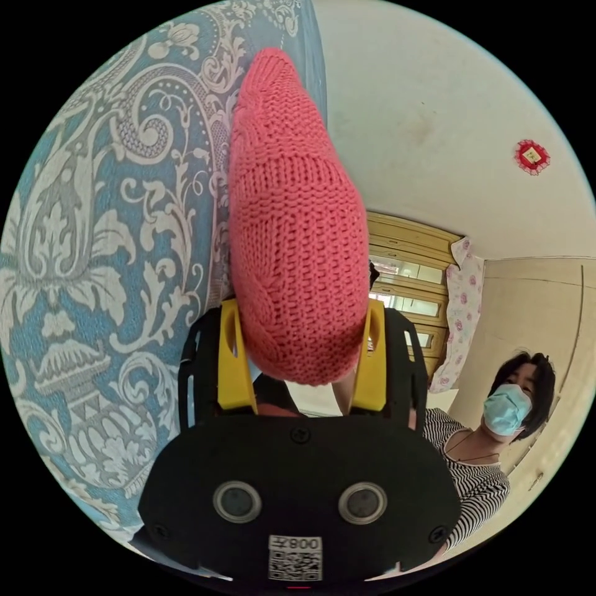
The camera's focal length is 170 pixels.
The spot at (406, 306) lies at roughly 1.74 meters from the camera.
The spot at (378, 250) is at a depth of 1.68 meters.
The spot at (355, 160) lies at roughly 0.91 meters from the camera.
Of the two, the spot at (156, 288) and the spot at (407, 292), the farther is the spot at (407, 292).
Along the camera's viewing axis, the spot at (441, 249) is 1.52 meters out.
